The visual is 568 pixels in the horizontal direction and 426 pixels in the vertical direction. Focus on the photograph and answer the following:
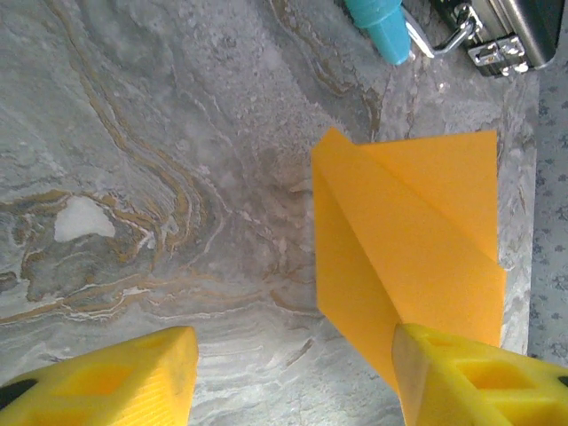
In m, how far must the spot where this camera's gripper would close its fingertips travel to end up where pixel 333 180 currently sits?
0.082

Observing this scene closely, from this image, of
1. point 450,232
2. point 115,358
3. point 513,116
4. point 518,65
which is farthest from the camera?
point 513,116

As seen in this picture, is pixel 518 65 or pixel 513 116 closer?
pixel 518 65

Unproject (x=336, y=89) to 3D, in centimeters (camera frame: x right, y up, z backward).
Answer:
(3.2, 8.1, -22.8)

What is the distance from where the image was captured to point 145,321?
157 millimetres

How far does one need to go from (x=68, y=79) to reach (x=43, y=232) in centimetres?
6.0

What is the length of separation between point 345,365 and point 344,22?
0.237m

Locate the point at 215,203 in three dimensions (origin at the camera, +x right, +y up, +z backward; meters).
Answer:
(-0.037, 0.005, -0.176)

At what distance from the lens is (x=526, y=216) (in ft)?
1.612

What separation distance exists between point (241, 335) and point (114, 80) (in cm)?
14.0

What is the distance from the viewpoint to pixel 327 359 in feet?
0.784

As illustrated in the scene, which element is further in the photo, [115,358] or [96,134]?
[96,134]

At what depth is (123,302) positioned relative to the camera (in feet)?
0.494

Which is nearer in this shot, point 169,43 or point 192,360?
point 192,360

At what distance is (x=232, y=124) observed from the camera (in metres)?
0.180

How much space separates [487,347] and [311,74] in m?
0.181

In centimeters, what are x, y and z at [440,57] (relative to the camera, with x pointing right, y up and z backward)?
(13.7, 14.1, -31.1)

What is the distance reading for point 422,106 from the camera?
0.296 m

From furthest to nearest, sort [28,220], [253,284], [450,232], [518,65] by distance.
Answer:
[518,65]
[253,284]
[450,232]
[28,220]

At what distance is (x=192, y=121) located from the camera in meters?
0.166

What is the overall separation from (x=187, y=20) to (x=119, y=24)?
0.104 feet

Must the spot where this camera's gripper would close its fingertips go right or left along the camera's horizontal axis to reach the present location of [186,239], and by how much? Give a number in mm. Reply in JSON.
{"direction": "left", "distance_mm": 50}

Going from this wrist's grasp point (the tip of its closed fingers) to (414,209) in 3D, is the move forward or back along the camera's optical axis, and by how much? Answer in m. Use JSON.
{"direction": "forward", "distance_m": 0.059}

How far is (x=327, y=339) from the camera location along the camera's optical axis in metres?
0.238

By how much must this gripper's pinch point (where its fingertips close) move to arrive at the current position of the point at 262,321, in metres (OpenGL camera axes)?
(-0.016, -0.027, -0.107)

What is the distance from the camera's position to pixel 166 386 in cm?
7.3

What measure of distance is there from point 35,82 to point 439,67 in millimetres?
306
